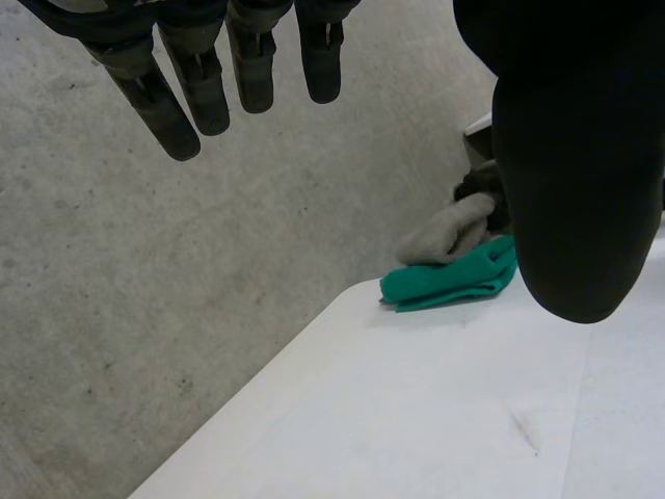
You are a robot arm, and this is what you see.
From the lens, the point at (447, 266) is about 64cm away.
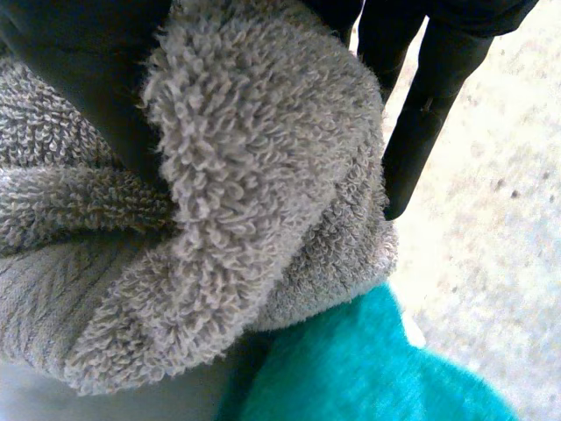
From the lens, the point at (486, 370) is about 45cm away.
